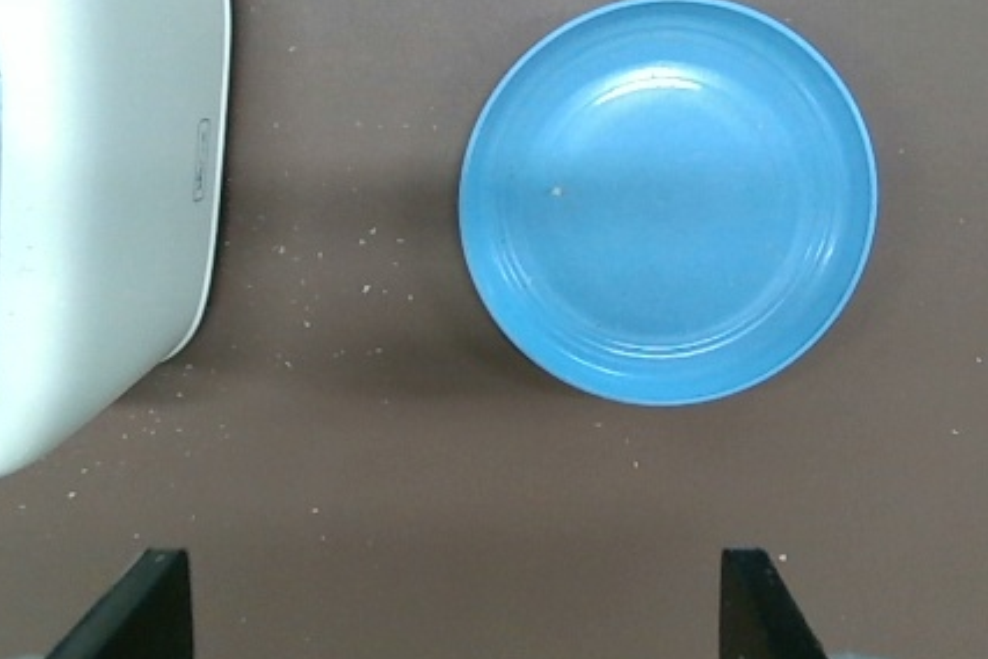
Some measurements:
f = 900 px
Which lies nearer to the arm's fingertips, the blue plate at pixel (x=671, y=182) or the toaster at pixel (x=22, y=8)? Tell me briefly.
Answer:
The toaster is nearer.
